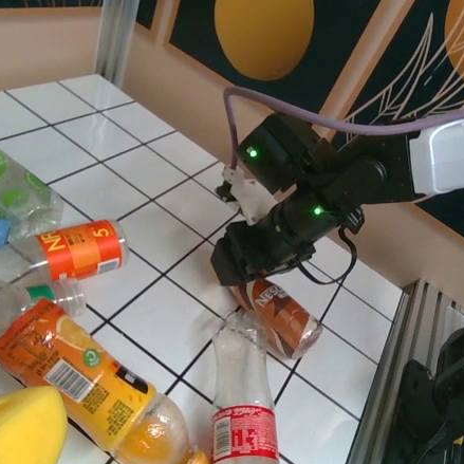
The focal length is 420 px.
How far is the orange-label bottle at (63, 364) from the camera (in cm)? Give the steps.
True size ≈ 12.0 cm
Edge pixels: (14, 322), (134, 424)
Size in the image = √((134 − 14)² + (424 − 322)²) = 157 px
Distance = focal length × true size / size in the image = 420 × 12.0 / 157 = 32.1 cm
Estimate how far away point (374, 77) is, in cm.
64.7
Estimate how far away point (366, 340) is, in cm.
59.8
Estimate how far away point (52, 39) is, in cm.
68.3
